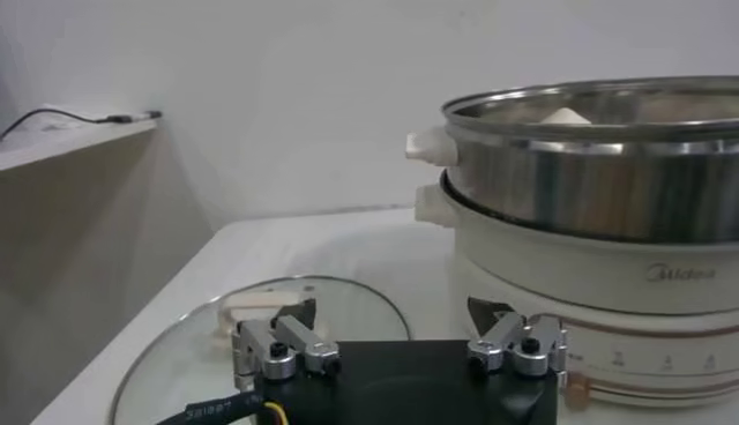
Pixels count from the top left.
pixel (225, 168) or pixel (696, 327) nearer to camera Looks like pixel (696, 327).
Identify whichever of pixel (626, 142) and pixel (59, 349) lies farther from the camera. Probably pixel (59, 349).
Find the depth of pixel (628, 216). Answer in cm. I'd say 22.8 centimetres.
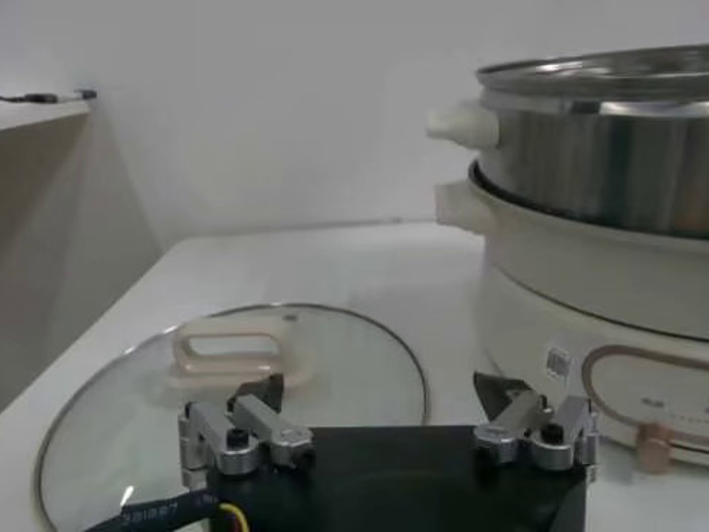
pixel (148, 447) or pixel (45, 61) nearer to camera Looks like pixel (148, 447).
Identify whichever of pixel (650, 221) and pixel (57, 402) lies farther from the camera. Probably pixel (57, 402).
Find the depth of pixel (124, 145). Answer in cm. I'd say 68.4 centimetres.
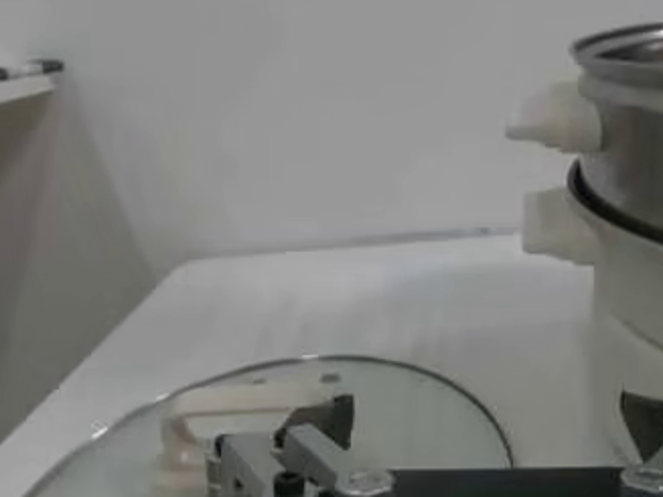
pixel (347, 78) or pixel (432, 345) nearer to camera Looks like pixel (432, 345).
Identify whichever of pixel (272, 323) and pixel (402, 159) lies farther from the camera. Probably pixel (402, 159).
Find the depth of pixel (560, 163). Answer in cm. I'd say 65.5 centimetres.
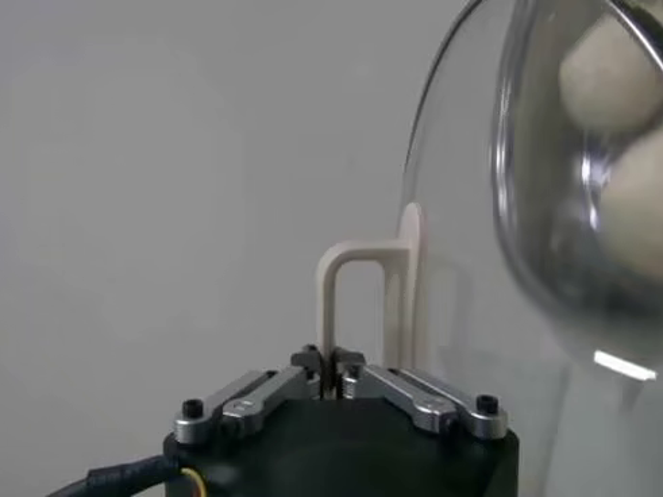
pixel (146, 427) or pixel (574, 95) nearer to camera Looks like pixel (574, 95).
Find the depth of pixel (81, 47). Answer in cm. I'd say 53.0 centimetres.
